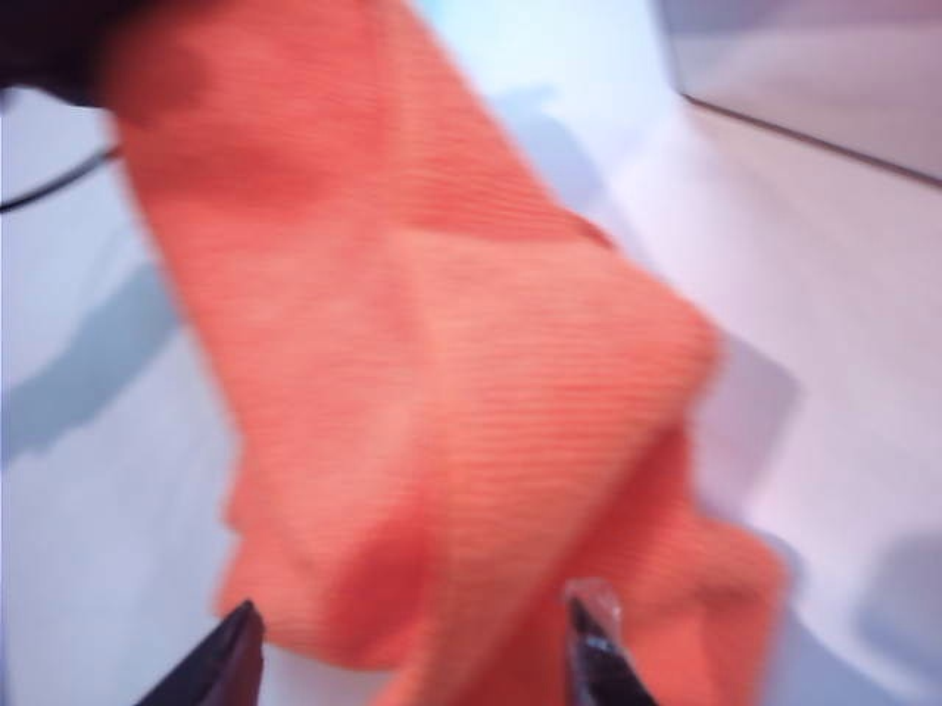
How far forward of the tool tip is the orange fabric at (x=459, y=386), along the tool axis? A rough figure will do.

It's 4cm.

